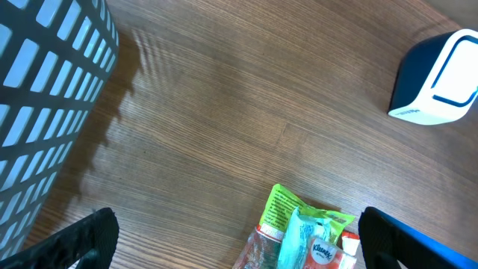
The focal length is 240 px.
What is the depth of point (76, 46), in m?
0.188
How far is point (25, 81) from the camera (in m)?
0.148
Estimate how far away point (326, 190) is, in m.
0.373
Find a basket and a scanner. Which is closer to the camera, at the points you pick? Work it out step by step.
Basket: pixel (45, 89), depth ≈ 17.3 cm
Scanner: pixel (438, 75), depth ≈ 32.0 cm
Compare the depths: 17.3 < 32.0
Closer: basket
